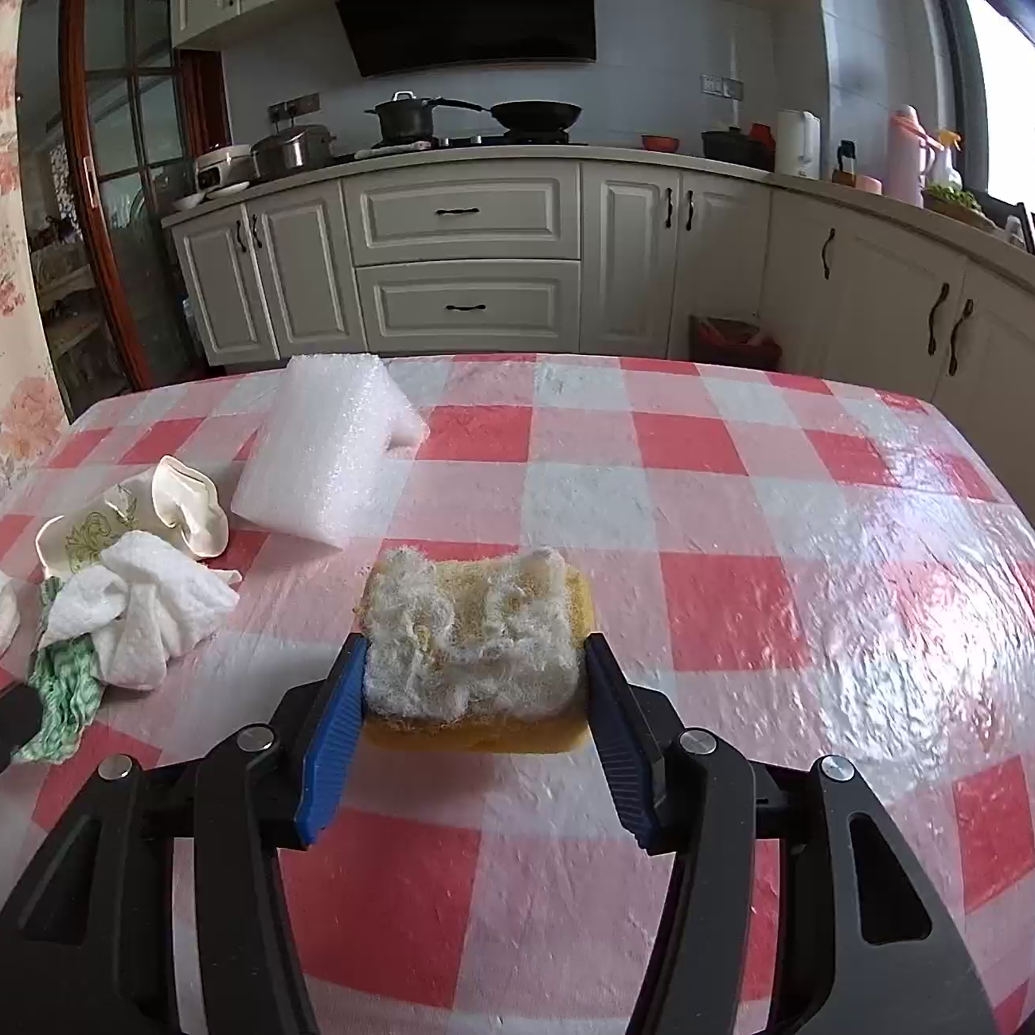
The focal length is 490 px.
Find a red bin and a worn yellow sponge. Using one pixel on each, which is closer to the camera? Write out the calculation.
Red bin: at (732, 339), depth ≈ 116.9 cm
Worn yellow sponge: at (473, 637), depth ≈ 11.5 cm
Depths: 11.5 < 116.9
Closer to the camera: worn yellow sponge
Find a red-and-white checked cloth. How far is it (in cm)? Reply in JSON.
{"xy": [747, 518], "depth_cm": 20.0}
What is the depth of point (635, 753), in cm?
7.2
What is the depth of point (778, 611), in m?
0.162
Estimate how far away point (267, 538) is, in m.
0.214
